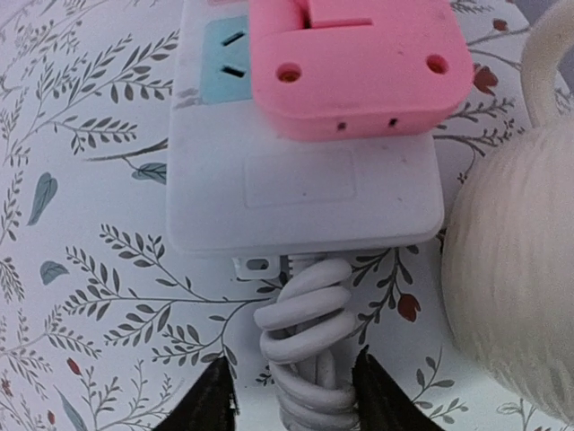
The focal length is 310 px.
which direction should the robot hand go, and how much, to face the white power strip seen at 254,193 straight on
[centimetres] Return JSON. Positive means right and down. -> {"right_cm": -1.0, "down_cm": -5.8}
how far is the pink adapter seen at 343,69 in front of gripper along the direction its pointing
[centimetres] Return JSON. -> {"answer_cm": 1.0}
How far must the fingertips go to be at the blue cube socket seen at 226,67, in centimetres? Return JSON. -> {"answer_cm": 9.9}
